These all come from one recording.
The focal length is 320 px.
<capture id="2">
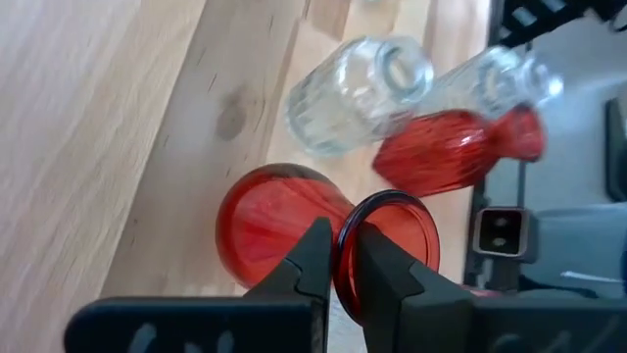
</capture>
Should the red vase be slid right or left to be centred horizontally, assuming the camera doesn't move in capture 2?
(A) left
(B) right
A
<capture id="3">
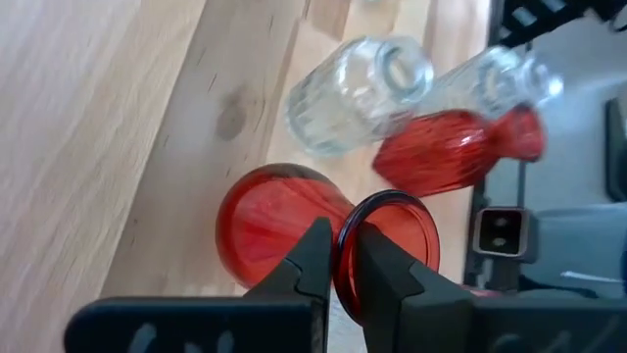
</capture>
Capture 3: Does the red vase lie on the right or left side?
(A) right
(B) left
A
